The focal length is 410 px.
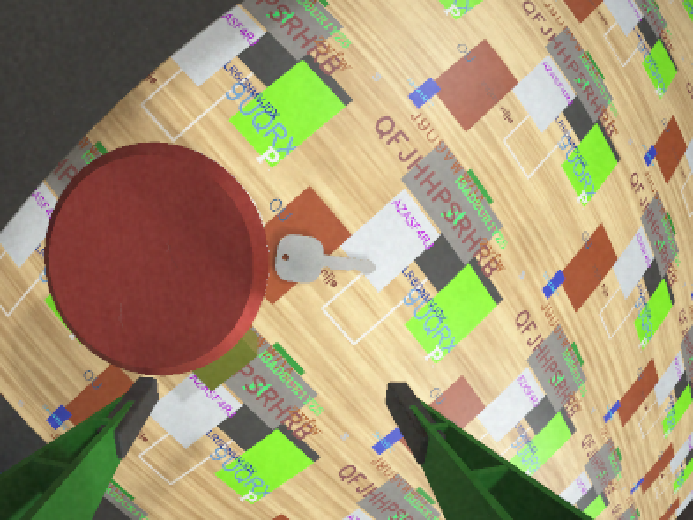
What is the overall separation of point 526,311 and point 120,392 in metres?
0.271

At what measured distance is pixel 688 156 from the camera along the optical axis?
0.293 metres

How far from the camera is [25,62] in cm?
85.4

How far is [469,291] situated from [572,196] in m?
0.107

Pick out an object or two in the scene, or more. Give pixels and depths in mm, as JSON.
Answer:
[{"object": "key", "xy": [311, 260], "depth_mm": 225}, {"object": "can", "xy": [156, 258], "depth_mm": 96}]

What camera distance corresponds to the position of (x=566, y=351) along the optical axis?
0.911 ft

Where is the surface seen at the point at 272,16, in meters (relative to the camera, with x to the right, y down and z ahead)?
(-0.038, -0.143, 0.206)

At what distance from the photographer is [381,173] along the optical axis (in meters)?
0.231

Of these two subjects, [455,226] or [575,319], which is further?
[575,319]

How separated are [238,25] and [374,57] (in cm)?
8.2

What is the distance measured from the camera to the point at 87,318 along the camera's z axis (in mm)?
94

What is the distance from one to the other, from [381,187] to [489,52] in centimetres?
12.3

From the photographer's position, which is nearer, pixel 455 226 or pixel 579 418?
pixel 455 226

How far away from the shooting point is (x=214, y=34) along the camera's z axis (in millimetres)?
201

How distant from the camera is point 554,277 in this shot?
0.872 feet

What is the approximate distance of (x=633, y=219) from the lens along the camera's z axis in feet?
0.918

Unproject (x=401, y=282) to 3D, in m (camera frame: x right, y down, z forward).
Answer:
(0.033, 0.013, 0.241)

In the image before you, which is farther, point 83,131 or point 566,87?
point 83,131
